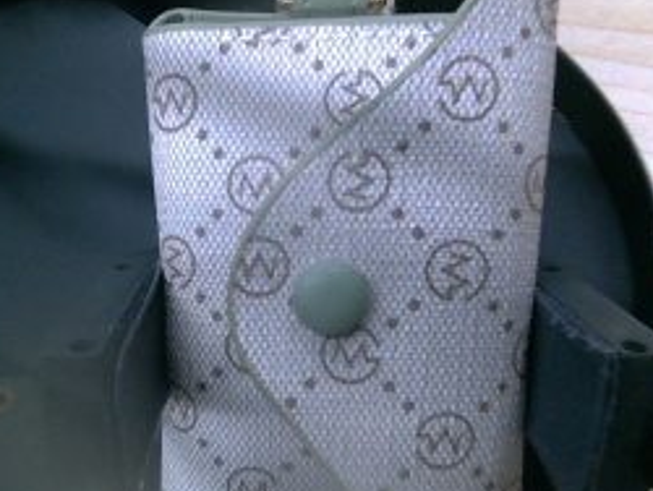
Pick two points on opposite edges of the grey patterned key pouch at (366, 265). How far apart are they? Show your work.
Physical span ≈ 5.3 cm
Edge pixels: (163, 265), (534, 265)
Span in pixels = 534 - 163 = 371 px
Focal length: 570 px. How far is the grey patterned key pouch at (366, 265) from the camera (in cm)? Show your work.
Depth = focal length * physical span / span in pixels = 570 * 5.3 / 371 = 8.1 cm
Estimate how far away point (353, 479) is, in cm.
8.3
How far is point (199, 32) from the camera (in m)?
0.076
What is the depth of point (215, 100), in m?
0.077
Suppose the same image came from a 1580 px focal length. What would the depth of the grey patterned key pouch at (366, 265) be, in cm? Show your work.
Depth = focal length * physical span / span in pixels = 1580 * 5.3 / 371 = 22.6 cm
